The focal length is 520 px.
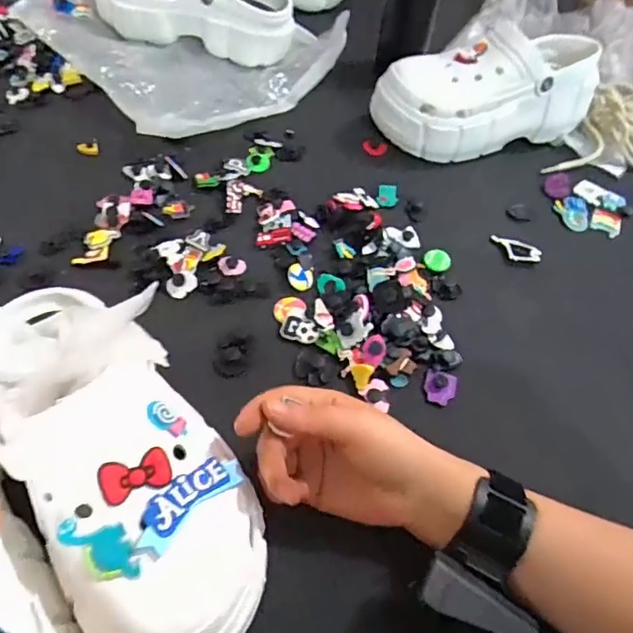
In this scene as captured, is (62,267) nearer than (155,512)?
No

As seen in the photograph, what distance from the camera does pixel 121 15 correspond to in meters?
0.652

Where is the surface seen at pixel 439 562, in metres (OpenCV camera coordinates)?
(0.068, 0.135, 0.286)

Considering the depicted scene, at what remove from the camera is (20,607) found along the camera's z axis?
252 mm

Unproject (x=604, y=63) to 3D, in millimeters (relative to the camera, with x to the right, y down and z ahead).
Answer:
(364, -319, 657)

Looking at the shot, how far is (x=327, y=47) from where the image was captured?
0.644 meters

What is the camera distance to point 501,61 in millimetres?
520

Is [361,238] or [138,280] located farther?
[361,238]

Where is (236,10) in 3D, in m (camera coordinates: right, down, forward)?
(-0.095, -0.363, 0.618)

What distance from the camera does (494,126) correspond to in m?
0.555

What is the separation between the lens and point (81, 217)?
0.493 metres

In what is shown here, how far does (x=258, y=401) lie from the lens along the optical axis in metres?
0.289

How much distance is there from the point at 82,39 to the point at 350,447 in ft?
1.960

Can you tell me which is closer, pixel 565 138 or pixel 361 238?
pixel 361 238

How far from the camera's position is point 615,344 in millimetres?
460

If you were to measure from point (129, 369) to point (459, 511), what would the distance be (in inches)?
8.06

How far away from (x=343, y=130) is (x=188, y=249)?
0.820ft

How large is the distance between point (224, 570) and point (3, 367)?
0.159 metres

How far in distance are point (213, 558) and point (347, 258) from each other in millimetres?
291

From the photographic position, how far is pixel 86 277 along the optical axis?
1.472 feet

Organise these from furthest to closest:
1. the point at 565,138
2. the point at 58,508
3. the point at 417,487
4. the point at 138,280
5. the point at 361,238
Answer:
the point at 565,138 → the point at 361,238 → the point at 138,280 → the point at 417,487 → the point at 58,508

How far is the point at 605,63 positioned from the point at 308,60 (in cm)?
37.6

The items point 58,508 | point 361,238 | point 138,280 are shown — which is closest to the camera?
point 58,508
